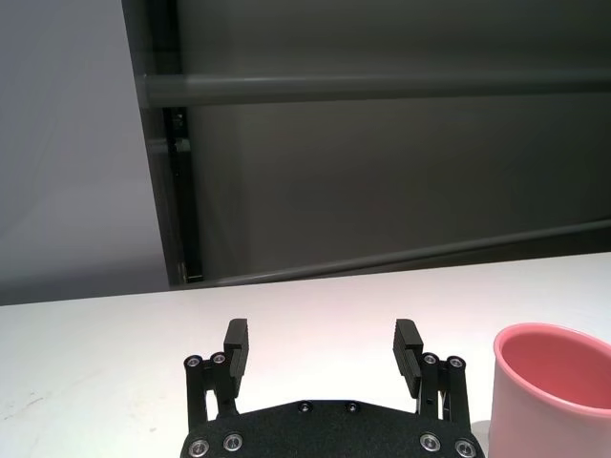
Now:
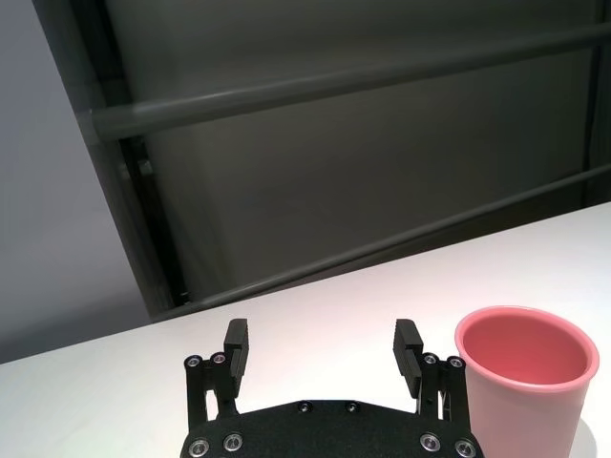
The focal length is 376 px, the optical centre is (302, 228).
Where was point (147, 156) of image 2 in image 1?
[187, 132]
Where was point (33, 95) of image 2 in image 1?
[98, 51]
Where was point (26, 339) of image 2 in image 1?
[51, 285]
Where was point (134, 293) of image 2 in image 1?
[159, 259]
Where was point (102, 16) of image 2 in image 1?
out of view
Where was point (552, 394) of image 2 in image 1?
[594, 417]
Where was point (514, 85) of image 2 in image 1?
[562, 116]
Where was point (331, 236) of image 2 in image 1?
[353, 238]
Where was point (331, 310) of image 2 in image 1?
[353, 306]
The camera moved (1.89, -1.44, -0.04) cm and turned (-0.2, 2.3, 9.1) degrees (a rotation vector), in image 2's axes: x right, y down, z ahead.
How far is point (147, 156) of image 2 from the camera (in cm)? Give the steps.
In image 1: (187, 132)
Lens distortion: small
Without the rotation = (187, 132) rotated by (0.2, -2.3, -9.1) degrees = (156, 150)
Disparity in x = 156 - 147 = 9 px, too small to triangulate
Depth by eye: about 79.5 cm
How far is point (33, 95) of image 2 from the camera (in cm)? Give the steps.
In image 1: (98, 51)
Lens distortion: small
Without the rotation = (98, 51) rotated by (0.2, -2.3, -9.1) degrees = (51, 82)
Disparity in x = 51 - 33 = 18 px
Pixels from centre = 51 - 302 = -251 px
Depth = (focal length * move right - pixels from centre * move ahead) / disparity = (376 * 1.89 - (-251) * (-0.04)) / 18 = (710.64 - 10.04) / 18 = 700.6 / 18 = 38.9 cm
